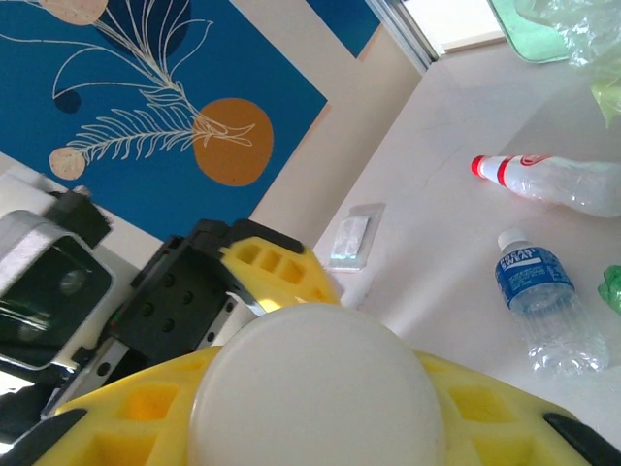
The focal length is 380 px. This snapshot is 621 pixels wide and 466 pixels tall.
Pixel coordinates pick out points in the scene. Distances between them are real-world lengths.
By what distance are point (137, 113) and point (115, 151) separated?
7.2cm

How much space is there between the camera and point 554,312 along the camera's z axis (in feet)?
1.150

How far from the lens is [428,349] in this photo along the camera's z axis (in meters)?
0.479

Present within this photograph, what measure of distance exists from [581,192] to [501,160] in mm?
128

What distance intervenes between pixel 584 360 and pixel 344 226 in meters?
0.439

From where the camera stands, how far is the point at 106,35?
573mm

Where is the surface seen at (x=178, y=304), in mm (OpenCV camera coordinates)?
(-64, 35, 185)

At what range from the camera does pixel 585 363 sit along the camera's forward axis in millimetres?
350

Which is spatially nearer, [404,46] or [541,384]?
[541,384]

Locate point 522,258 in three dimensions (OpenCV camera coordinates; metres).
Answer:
(0.219, 0.026, 0.388)

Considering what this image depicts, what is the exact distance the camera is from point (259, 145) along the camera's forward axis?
2.399ft

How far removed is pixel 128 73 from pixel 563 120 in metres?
0.644

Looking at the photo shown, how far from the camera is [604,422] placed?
326mm

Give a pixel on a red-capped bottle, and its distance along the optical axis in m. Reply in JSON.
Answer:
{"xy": [558, 183], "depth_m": 0.405}

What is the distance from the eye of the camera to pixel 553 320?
13.73 inches

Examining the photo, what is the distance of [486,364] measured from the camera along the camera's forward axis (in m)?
0.419

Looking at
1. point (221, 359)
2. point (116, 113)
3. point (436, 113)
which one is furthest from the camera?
point (436, 113)

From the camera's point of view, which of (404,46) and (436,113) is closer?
(436,113)
